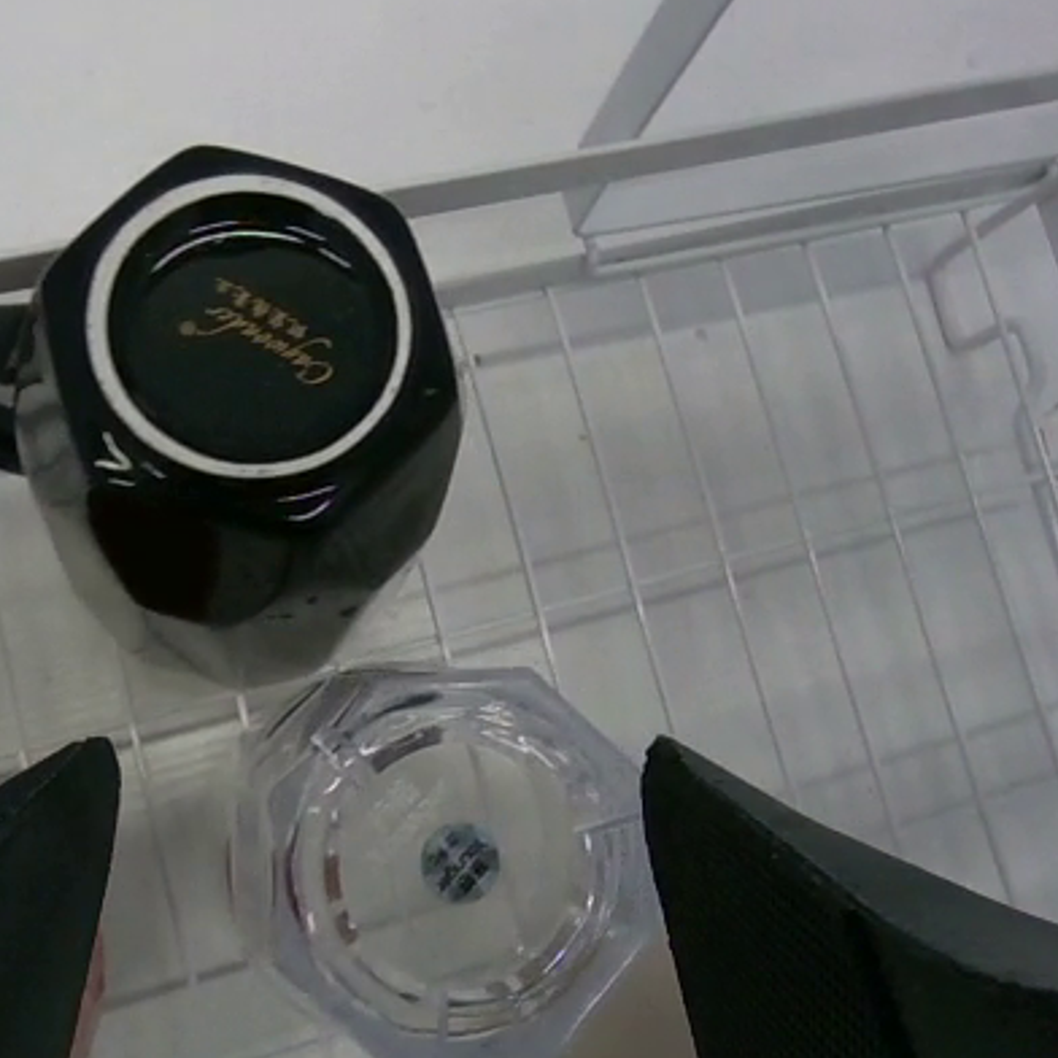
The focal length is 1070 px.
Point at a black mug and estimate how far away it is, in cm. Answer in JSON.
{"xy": [233, 422], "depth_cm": 15.0}
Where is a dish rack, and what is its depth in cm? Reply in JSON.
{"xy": [821, 503], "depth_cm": 33.6}
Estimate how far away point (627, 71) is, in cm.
21.8
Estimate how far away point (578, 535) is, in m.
0.322
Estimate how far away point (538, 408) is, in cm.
32.6
